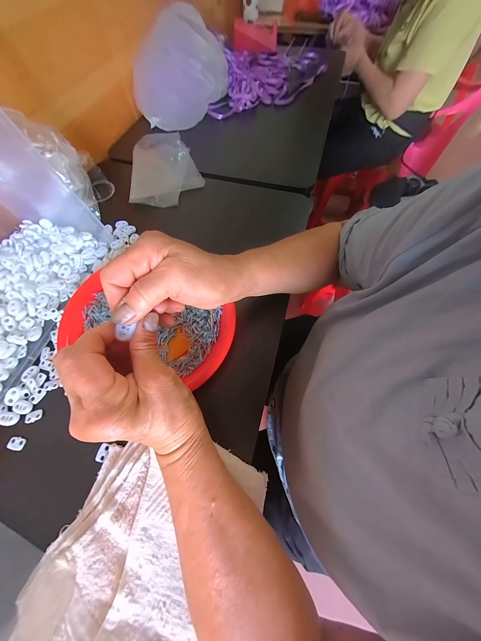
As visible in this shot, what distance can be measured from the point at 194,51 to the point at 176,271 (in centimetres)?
63.9

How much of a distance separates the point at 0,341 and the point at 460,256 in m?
0.513

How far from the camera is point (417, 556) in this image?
14.1cm

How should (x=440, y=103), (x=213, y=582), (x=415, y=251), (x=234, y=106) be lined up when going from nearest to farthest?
1. (x=213, y=582)
2. (x=415, y=251)
3. (x=234, y=106)
4. (x=440, y=103)

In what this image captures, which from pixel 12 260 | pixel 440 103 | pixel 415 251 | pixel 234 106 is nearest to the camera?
pixel 415 251

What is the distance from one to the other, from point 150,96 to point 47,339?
590mm

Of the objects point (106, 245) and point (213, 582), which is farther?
point (106, 245)

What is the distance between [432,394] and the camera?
0.161 meters

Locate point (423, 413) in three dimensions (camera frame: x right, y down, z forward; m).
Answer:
(0.138, 0.070, 0.161)

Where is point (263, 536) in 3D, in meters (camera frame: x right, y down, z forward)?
(0.019, 0.181, 0.179)

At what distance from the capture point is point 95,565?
19.7 centimetres

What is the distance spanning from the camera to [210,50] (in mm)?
488

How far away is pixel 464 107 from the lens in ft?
3.712

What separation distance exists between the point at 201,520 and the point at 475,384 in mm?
218

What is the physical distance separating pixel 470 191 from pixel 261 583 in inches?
13.24

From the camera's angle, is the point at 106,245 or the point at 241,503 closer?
the point at 241,503

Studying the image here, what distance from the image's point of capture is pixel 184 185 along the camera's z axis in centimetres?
44.8

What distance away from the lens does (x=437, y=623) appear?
0.398 ft

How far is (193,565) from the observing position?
159 mm

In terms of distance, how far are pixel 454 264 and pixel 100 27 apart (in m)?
0.745

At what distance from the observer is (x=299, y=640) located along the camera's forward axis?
0.503ft

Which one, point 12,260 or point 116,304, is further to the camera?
point 12,260

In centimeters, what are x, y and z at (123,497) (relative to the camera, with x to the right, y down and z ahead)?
(-11.7, 17.8, 21.5)
